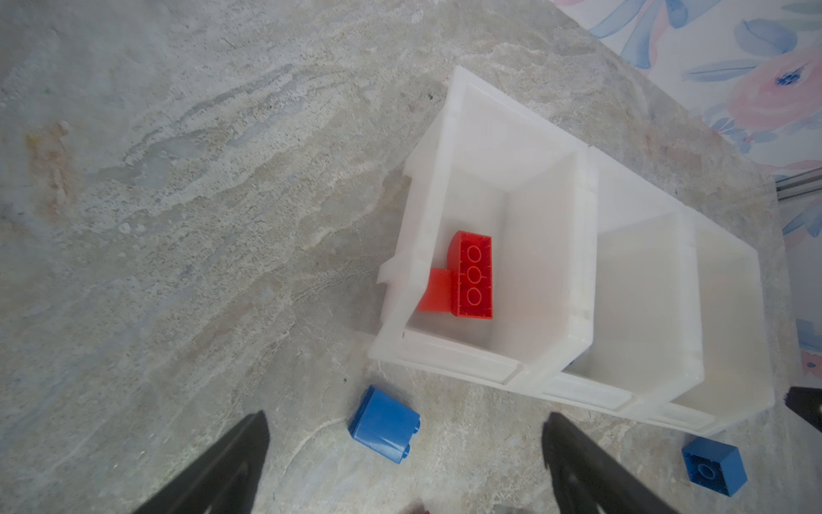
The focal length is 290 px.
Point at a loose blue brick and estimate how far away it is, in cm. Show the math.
Location: (384, 425)
Edges: (357, 409), (410, 439)
Apparent span = √((410 - 357)² + (439 - 409)²) = 61 px
Real span ≈ 4.0 cm
Distance from the camera = focal length · real span / apparent span = 290 · 4.0 / 61 = 19.0 cm
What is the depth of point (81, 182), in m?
0.168
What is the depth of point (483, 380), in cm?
20.2
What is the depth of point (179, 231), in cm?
18.1
